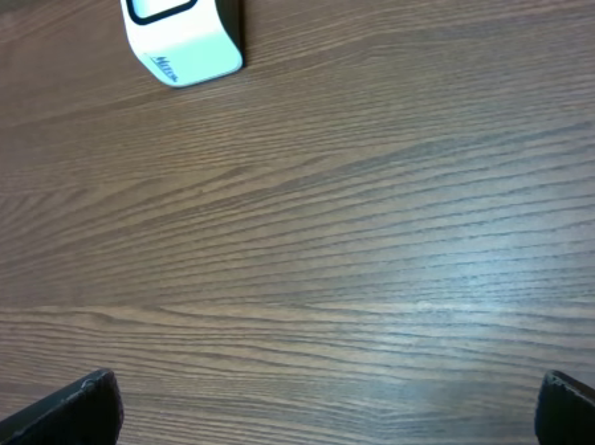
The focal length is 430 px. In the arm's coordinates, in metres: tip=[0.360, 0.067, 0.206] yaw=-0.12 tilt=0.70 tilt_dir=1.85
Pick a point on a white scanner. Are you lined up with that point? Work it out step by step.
White scanner: pixel (184, 32)
Going straight down, the gripper lands at: (425, 349)
Offset right in the picture ≈ -0.179 m
Offset up in the picture ≈ 0.252 m
Picture right, in the arm's axes = (cos(yaw), sin(yaw)) = (cos(-0.12), sin(-0.12)) = (0.993, -0.120)
Picture up, in the arm's axes = (-sin(yaw), cos(yaw)) = (0.120, 0.993)
Move = offset right · picture right + offset up · picture up = -0.179 · (0.993, -0.120) + 0.252 · (0.120, 0.993) = (-0.148, 0.272) m
Target = tip + move = (0.360, 0.067) + (-0.148, 0.272) = (0.212, 0.339) m
Distance to move = √((-0.148)² + 0.272²) = 0.310 m
Lined up (within 0.02 m)? 0.310 ≥ 0.02, so no
